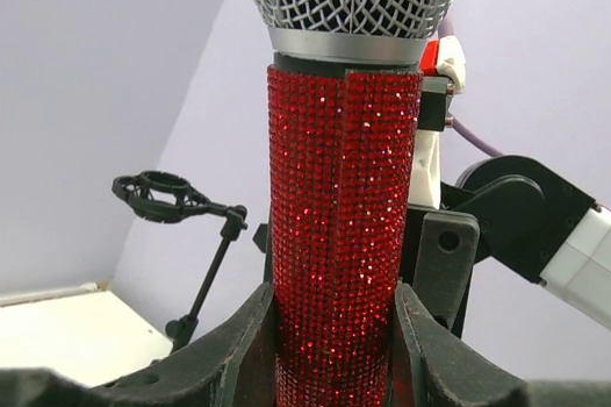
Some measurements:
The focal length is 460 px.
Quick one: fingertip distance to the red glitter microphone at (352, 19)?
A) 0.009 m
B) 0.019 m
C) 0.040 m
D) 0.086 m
D
